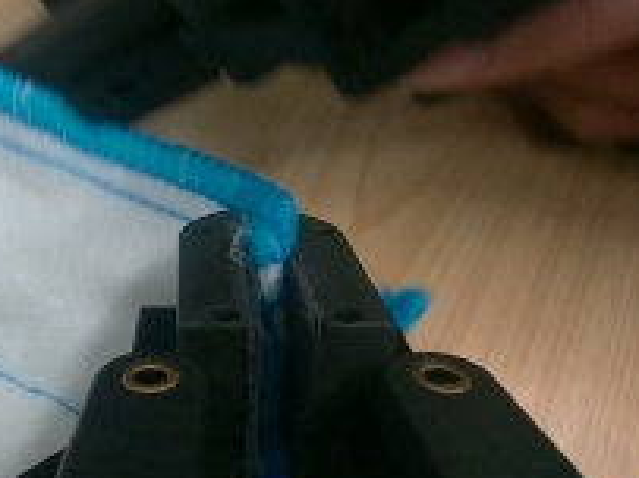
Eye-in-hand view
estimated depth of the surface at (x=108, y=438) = 5.9 centimeters.
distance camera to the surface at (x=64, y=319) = 11.5 centimeters.
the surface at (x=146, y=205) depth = 13.2 centimeters.
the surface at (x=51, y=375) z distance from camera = 11.0 centimeters.
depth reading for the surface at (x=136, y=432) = 6.0 centimeters.
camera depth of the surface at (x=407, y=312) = 13.7 centimeters.
